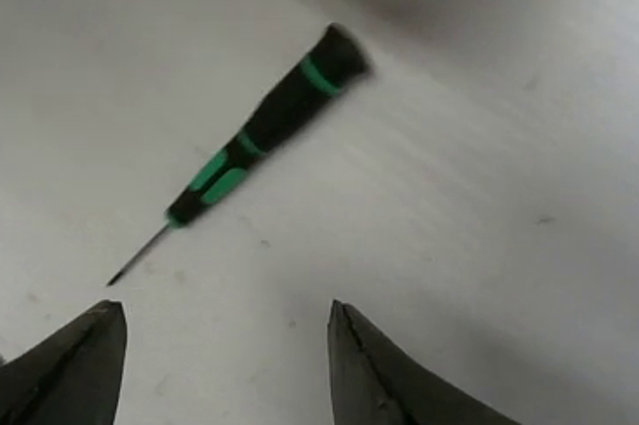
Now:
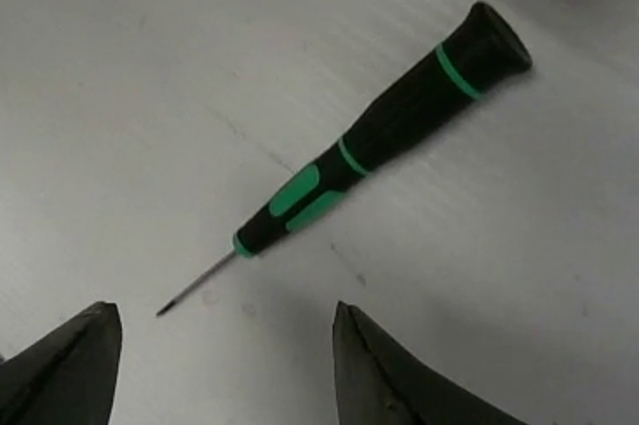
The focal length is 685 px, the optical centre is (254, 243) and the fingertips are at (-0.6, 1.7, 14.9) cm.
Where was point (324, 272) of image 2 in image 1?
[237, 239]
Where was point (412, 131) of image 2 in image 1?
[294, 120]
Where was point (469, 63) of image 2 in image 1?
[327, 66]
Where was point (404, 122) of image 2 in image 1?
[288, 113]
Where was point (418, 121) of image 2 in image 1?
[298, 112]
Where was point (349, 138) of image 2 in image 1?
[248, 128]
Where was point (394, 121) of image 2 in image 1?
[280, 112]
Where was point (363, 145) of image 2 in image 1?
[259, 132]
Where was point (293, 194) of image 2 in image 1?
[208, 172]
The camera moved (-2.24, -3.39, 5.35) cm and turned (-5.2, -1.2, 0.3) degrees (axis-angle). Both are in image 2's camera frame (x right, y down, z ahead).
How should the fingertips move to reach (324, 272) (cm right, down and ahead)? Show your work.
Match in image 1: (237, 239)
Lens distortion: small
Corrected for the turn = (237, 239) rotated by (5.2, 1.2, -0.3) degrees = (251, 177)
Shift in y = 177 − 272 = -95 px
Pixels from centre = 177 − 243 = -66 px
Depth = (focal length × move down − pixels from centre × move ahead) ÷ shift = (685 × (-3.39) − (-66) × 5.35) ÷ (-95) = (-2322.15 − (-353.1)) ÷ (-95) = -1969.05 ÷ (-95) = 20.7 cm
Right of the camera = (x − centre x) × depth ÷ focal length = (324 − 254) × 20.7 ÷ 685 = 2.1 cm
Down from the camera = (y − centre y) × depth ÷ focal length = (272 − 243) × 20.7 ÷ 685 = 0.9 cm
From the fingertips = (right, down, depth) − fingertips = (2.1, 0.9, 20.7) − (-0.6, 1.7, 14.9) = (2.7, -0.8, 5.8) cm
Is that point where the fingertips would close? no
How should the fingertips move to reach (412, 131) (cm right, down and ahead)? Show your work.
Match in image 1: (294, 120)
Lens distortion: small
Corrected for the turn = (294, 120) rotated by (5.2, 1.2, -0.3) degrees = (309, 54)
Shift in x = 309 − 412 = -103 px
Pixels from centre = 309 − 254 = 55 px
Depth = (focal length × move right − pixels from centre × move ahead) ÷ shift = (685 × (-2.24) − 55 × 5.35) ÷ (-103) = (-1534.4 − 294.25) ÷ (-103) = -1828.65 ÷ (-103) = 17.8 cm
Right of the camera = (x − centre x) × depth ÷ focal length = (412 − 254) × 17.8 ÷ 685 = 4.1 cm
Down from the camera = (y − centre y) × depth ÷ focal length = (131 − 243) × 17.8 ÷ 685 = -2.9 cm
From the fingertips = (right, down, depth) − fingertips = (4.1, -2.9, 17.8) − (-0.6, 1.7, 14.9) = (4.7, -4.6, 2.9) cm
Is that point where the fingertips would close? no
